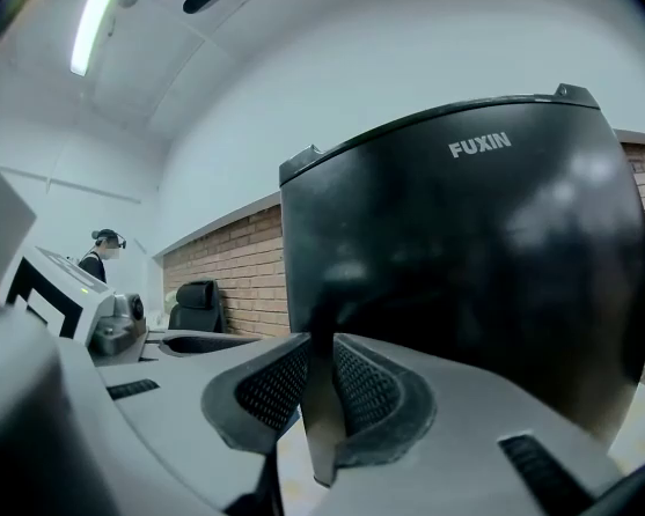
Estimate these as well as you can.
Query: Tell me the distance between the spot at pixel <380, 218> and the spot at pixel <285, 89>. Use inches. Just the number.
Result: 42.2
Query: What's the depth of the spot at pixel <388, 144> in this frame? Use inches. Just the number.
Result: 5.1
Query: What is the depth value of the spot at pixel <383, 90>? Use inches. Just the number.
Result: 18.6
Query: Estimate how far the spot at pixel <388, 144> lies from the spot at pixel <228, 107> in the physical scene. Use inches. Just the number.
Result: 62.6
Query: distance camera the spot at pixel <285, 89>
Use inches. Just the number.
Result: 27.8
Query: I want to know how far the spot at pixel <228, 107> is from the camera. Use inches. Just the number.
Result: 39.3
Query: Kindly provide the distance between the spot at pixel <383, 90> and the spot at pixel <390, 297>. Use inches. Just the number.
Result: 29.6
